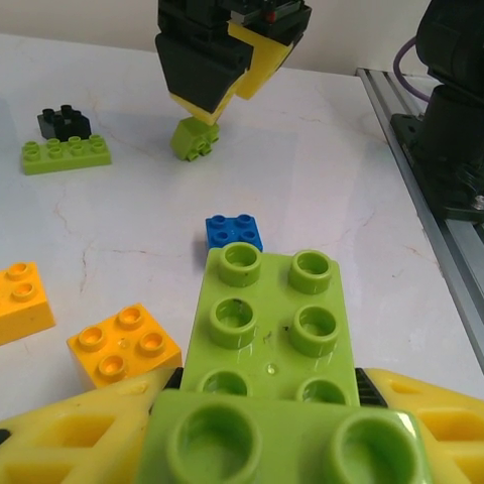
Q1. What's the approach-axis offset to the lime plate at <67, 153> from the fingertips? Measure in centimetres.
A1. 24.4 cm along the approach axis.

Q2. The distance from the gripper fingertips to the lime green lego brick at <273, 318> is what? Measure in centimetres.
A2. I estimate 2.2 cm.

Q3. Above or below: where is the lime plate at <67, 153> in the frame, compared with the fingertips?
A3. In the frame, the lime plate at <67, 153> is above the fingertips.

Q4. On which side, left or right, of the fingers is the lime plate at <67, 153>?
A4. From what I can see, left.

